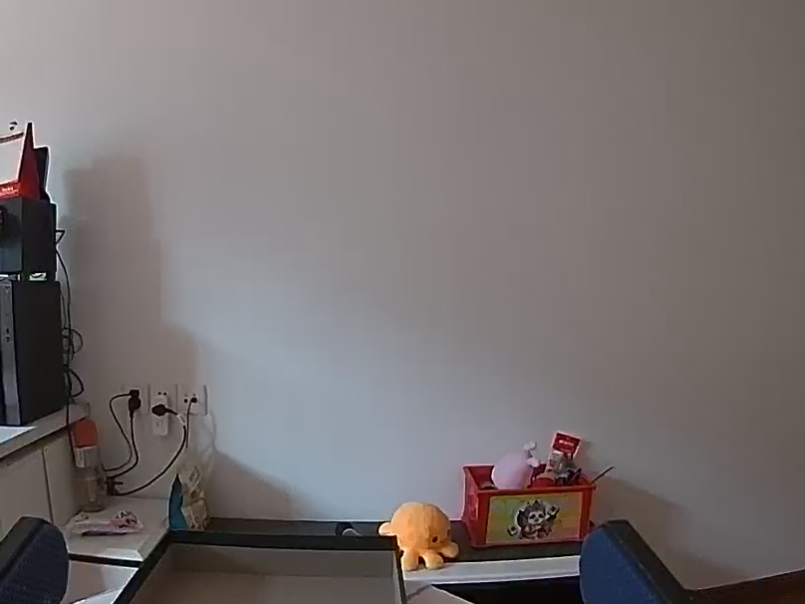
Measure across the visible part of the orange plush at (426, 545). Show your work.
Actual size ≈ 17.9 cm
Opposite edges: (402, 505), (440, 567)
Size in the image = √((440 - 402)² + (567 - 505)²) = 73 px
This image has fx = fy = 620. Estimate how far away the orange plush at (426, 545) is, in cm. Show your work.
Depth = focal length × actual size / size in the image = 620 × 17.9 / 73 = 152.0 cm
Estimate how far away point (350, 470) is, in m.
1.72
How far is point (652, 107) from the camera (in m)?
1.61
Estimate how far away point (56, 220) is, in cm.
162.3
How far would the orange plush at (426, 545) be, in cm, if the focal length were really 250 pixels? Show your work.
Depth = focal length × actual size / size in the image = 250 × 17.9 / 73 = 61.3 cm
